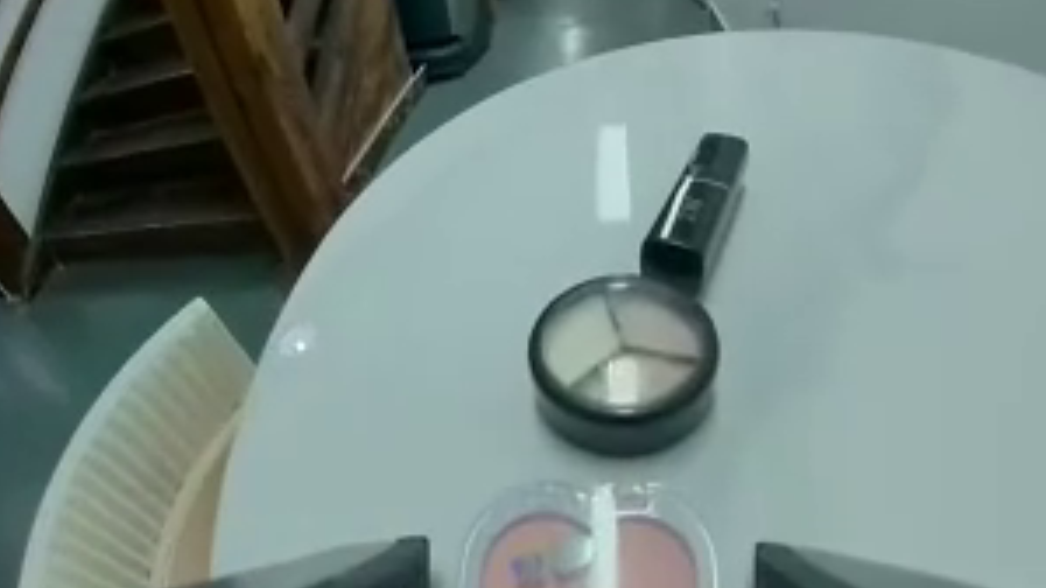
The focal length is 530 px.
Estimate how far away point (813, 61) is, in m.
0.31
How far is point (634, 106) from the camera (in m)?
0.27
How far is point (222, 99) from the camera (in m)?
0.91
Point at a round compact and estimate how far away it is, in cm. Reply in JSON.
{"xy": [620, 348], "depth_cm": 13.5}
